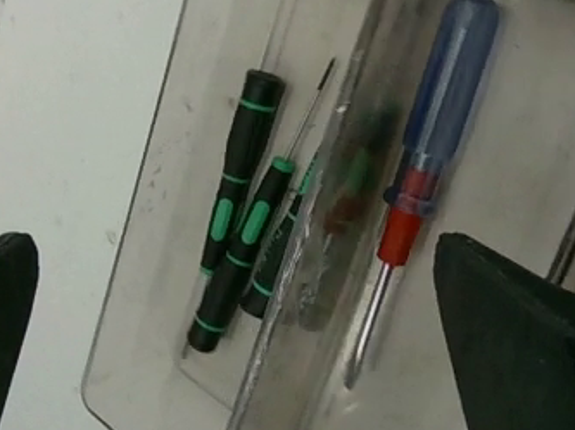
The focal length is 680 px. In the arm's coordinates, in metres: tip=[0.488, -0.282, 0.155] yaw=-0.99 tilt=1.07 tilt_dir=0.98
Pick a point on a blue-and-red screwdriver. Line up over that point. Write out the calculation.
Blue-and-red screwdriver: at (429, 152)
Where the gripper would land: (448, 231)
Offset right in the image ~ 0.000 m
Offset up in the image ~ 0.029 m
Image right, in the arm's axes = (cos(yaw), sin(yaw)) = (cos(-0.99), sin(-0.99)) = (0.549, -0.836)
Image up, in the arm's axes = (-sin(yaw), cos(yaw)) = (0.836, 0.549)
Move = offset right * image right + offset up * image up = 0.000 * (0.549, -0.836) + 0.029 * (0.836, 0.549) = (0.024, 0.016) m
Target = tip + move = (0.488, -0.282) + (0.024, 0.016) = (0.512, -0.266) m
Length of the move = sqrt(0.024**2 + 0.016**2) = 0.029 m
Lined up before the move (within 0.02 m)? 0.029 >= 0.02, so no
